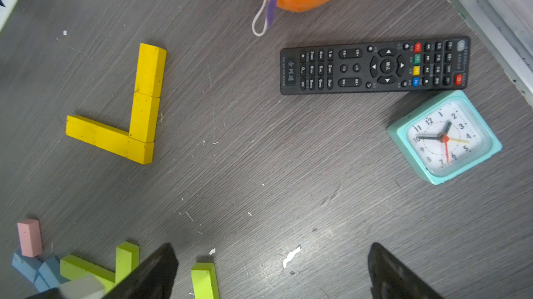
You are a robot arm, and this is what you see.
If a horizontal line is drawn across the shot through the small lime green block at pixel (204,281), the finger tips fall above it.
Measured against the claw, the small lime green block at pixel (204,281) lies left.
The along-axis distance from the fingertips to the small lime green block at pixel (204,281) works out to 10.2 cm.
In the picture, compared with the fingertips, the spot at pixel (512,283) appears lower.
